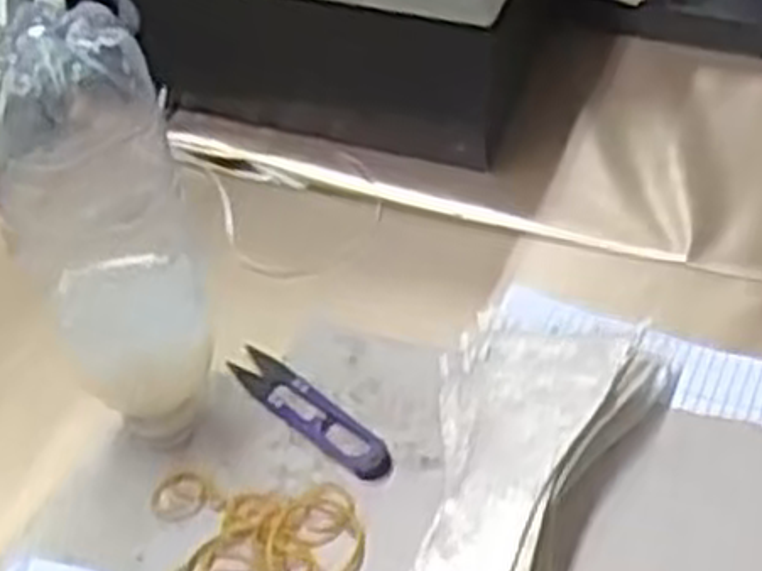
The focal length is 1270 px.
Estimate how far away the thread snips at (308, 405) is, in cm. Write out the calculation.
Opposite edges: (231, 362), (380, 479)
True size ~ 8.6 cm
Size in the image = sqrt((380 - 231)**2 + (479 - 362)**2) = 189 px
Depth = focal length * true size / size in the image = 1270 * 8.6 / 189 = 57.8 cm
